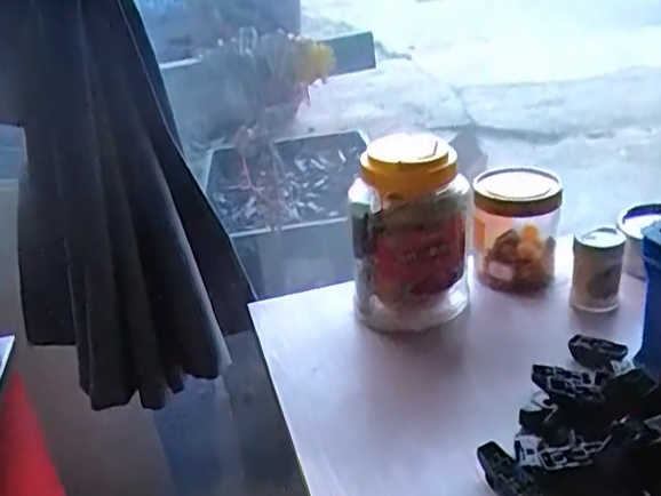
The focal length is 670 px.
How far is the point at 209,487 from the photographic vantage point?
118.6cm

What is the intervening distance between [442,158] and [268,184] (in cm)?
65.9

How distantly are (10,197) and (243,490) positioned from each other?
649mm

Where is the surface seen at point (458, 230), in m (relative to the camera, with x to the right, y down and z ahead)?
(0.117, -0.016, 0.612)

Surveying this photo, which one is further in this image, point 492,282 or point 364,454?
point 492,282

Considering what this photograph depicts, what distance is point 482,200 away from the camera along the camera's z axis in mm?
686

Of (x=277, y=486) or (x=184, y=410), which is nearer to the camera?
(x=184, y=410)

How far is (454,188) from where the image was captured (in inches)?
23.37

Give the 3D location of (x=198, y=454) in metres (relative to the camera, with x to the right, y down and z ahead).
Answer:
(-0.228, 0.356, 1.149)

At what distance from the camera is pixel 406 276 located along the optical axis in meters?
0.627

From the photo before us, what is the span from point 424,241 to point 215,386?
0.568m

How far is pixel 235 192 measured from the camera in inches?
57.09

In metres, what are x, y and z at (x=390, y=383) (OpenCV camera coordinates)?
(0.054, 0.121, 0.595)

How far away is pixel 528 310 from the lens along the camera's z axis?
665 millimetres

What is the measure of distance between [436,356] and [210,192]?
93.7 centimetres

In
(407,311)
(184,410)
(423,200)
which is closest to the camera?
(423,200)

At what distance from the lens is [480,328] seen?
0.653m

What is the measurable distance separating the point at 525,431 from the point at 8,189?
0.780m

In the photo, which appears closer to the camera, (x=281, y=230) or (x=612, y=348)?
(x=612, y=348)

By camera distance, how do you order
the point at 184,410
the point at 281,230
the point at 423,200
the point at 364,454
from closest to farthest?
the point at 364,454 → the point at 423,200 → the point at 184,410 → the point at 281,230

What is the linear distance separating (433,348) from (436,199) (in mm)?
145

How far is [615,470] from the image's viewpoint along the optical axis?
1.380 ft

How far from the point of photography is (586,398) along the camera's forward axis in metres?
0.487
